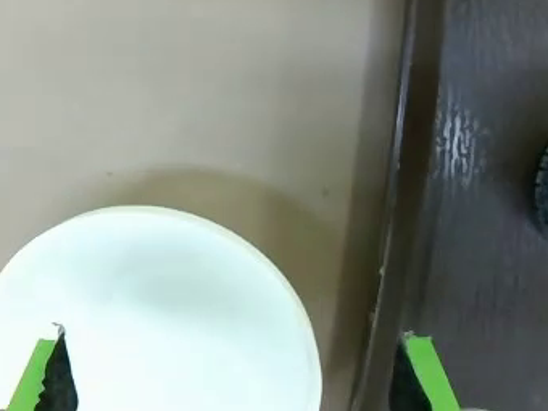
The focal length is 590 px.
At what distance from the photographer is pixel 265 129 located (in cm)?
20.4

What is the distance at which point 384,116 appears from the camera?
20.1 centimetres

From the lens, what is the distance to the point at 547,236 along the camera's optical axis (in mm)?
196

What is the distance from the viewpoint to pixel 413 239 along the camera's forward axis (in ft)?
0.687

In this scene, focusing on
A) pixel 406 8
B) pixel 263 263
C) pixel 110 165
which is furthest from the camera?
pixel 110 165

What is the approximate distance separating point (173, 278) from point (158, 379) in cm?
3.6

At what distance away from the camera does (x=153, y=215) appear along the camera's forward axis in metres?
0.160

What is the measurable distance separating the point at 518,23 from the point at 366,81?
0.060m

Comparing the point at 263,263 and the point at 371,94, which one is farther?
the point at 371,94

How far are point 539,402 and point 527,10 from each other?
0.523 feet

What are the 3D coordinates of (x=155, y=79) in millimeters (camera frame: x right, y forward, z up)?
(-42, 200, 44)

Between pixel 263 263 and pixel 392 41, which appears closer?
pixel 263 263

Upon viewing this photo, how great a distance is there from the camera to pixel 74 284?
0.167 metres

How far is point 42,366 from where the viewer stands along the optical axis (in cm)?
11.8

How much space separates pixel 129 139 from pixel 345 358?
11.8 centimetres

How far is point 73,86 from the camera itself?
202mm

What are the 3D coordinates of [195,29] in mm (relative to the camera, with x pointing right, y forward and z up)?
(-27, 196, 61)

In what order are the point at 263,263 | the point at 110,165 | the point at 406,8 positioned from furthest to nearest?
1. the point at 110,165
2. the point at 406,8
3. the point at 263,263

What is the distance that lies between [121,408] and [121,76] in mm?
115

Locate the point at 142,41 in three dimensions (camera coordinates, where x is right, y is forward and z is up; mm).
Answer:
(-46, 197, 58)

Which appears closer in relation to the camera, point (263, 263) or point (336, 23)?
point (263, 263)

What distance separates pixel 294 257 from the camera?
0.215 meters

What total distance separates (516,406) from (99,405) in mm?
169
